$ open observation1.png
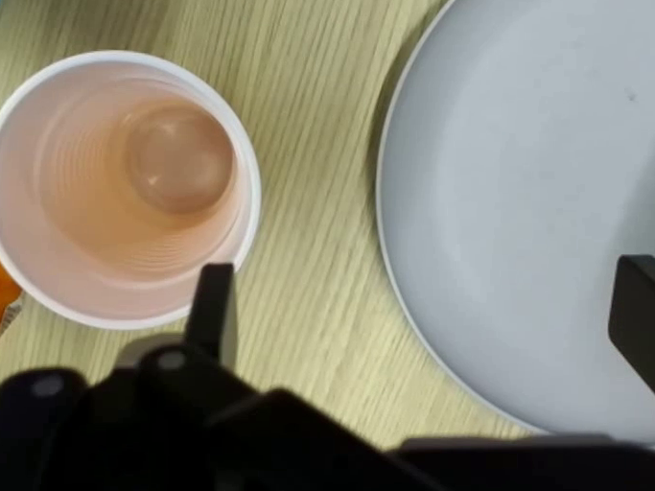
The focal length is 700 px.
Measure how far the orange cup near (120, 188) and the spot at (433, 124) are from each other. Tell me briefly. My estimate is 15.4 cm.
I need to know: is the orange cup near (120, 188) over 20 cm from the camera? Yep.
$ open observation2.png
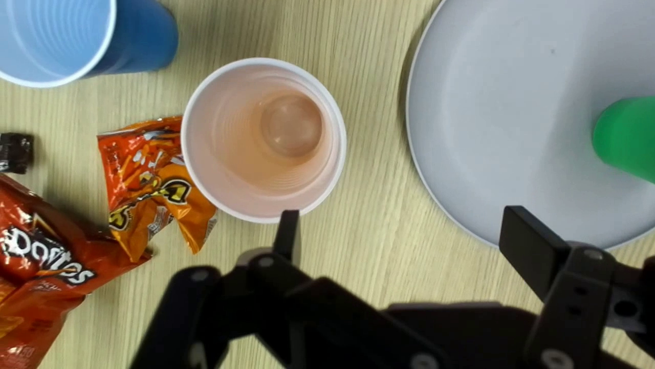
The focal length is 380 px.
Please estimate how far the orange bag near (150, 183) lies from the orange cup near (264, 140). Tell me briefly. I get 9.5 cm.
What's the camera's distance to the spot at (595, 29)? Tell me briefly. I'd say 30.1 cm.
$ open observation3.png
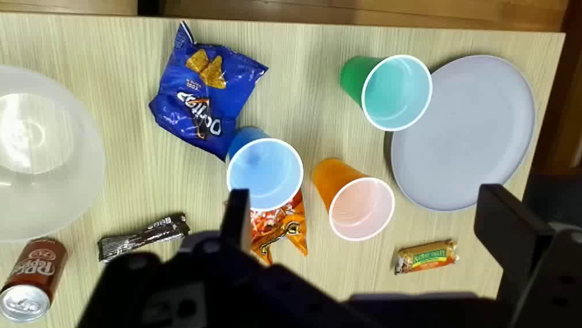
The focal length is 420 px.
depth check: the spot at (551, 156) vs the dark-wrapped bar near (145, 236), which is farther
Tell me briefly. I think the spot at (551, 156).
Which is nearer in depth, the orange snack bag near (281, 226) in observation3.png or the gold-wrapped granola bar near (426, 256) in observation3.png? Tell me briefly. The nearer one is the orange snack bag.
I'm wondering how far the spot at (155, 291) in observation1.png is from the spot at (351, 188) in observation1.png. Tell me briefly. About 13.1 cm, straight-line.
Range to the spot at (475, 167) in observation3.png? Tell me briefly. It's about 72.4 cm away.
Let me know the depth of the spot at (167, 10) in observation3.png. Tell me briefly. That's 123.5 cm.
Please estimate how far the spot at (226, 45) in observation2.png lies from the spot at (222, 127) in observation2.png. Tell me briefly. 11.0 cm or so.
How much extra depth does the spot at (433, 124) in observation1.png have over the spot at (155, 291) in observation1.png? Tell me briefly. About 8.7 cm further away.
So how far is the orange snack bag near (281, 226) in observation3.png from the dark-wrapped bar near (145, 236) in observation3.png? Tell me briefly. Around 19.4 cm.
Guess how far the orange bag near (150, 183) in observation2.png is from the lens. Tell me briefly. Maybe 29.0 cm.
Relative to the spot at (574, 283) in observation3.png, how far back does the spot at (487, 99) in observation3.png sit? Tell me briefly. About 58.7 cm further away.
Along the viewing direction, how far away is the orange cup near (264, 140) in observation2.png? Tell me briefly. It's roughly 32.2 cm from the lens.
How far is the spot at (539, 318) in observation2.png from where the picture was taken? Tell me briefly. Looks like 8.0 cm.
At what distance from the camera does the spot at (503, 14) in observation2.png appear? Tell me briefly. About 30.0 cm from the camera.
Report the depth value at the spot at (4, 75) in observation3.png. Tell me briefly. That's 45.7 cm.
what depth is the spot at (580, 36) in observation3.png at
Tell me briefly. It's 156.0 cm away.
